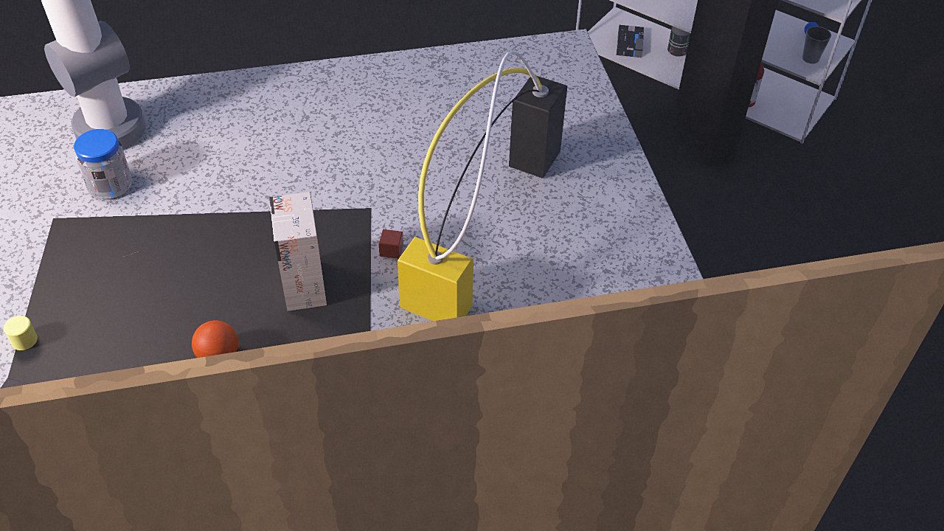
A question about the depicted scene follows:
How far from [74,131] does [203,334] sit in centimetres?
56.9

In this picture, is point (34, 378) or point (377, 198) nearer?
point (34, 378)

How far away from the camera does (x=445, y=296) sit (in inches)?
60.55

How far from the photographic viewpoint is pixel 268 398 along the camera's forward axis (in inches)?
36.61

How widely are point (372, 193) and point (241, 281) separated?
0.281 metres

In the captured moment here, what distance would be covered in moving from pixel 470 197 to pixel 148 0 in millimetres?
2252

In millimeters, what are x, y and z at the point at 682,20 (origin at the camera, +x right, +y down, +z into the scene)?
(645, -751, 3161)

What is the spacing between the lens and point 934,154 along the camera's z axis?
3.112 m

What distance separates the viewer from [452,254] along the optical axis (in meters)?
1.539

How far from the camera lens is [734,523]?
53.24 inches

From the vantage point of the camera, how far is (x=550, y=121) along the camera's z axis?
172.5cm

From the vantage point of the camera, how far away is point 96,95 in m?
1.770

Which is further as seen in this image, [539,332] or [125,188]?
[125,188]

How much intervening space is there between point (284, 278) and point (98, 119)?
1.743ft

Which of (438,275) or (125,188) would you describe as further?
(125,188)

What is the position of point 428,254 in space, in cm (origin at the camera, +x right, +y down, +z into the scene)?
(-6.4, -1.6, 153.1)

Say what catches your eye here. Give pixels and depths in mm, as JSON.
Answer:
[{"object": "ball", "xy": [214, 339], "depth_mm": 1492}, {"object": "cylinder", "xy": [21, 332], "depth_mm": 1524}]

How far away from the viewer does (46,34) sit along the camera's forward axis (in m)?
3.432
